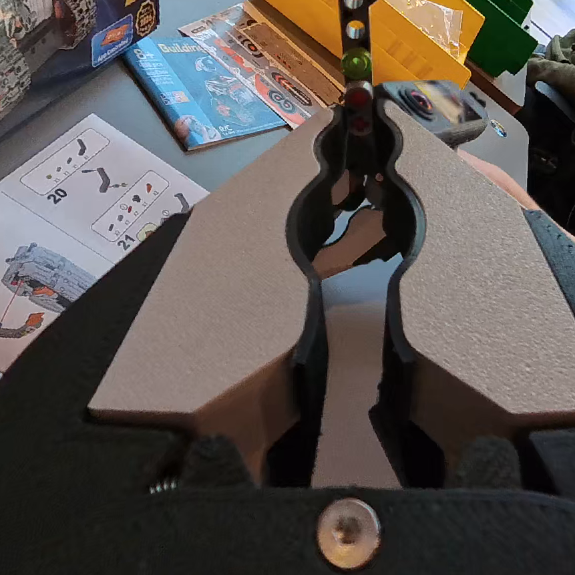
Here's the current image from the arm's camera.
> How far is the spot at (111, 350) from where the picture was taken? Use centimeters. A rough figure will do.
8 centimeters
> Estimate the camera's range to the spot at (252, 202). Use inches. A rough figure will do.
4 inches
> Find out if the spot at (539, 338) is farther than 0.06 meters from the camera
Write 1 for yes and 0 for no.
1
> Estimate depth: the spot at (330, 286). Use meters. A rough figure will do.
0.46 meters
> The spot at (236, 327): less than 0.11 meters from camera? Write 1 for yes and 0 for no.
1
